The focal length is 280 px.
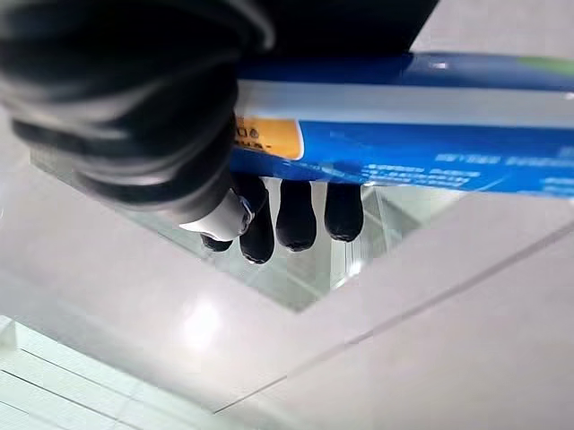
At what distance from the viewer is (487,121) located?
0.06m

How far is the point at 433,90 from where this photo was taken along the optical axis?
6.4 cm

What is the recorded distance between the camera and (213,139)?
6.8 centimetres

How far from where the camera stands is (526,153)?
67mm

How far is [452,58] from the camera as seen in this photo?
0.07 m

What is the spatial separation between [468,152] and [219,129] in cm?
6.1

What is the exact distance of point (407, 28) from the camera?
64mm

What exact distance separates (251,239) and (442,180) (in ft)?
0.28

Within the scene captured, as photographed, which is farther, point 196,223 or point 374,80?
point 196,223

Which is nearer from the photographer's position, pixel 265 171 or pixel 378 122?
pixel 378 122

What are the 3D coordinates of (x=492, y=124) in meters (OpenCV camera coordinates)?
(0.049, -0.023, 0.064)

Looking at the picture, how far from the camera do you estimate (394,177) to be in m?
0.08

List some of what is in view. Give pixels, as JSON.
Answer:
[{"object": "tube", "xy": [430, 152]}]

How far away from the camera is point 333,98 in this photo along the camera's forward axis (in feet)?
0.23

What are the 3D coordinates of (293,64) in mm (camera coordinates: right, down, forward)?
(5, -42, 73)

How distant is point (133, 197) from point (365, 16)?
68mm

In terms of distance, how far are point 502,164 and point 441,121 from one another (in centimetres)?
2.0
